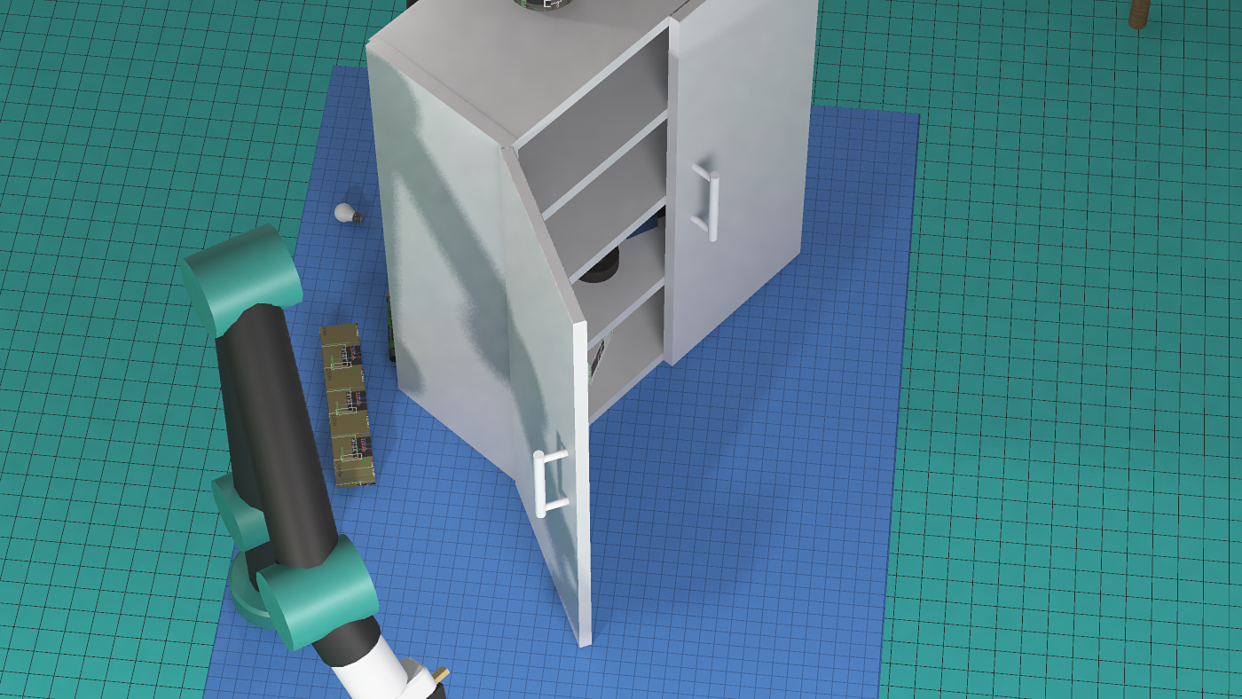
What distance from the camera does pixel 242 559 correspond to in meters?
3.662

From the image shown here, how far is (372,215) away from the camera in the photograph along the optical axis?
3.986 meters

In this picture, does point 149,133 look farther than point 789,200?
Yes

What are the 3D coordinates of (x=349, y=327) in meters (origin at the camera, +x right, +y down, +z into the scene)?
(-0.316, -0.025, 3.844)

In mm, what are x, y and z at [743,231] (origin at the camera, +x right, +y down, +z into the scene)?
(141, -134, 3787)

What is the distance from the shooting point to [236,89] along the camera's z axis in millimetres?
4984

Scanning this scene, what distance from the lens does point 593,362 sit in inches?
149.62

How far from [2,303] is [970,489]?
4.613 feet

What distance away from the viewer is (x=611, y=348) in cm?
385.2

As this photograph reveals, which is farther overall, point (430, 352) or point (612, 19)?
point (430, 352)

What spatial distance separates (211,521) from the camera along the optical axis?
178.61 inches

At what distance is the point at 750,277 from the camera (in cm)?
387.9

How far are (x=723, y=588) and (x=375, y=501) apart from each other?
1.339 ft

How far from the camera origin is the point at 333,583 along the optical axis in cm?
313.6

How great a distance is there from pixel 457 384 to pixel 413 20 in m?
0.510

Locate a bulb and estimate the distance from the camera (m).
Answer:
(348, 214), 3.964 m

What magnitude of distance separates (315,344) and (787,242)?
567mm

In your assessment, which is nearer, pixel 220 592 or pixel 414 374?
pixel 414 374
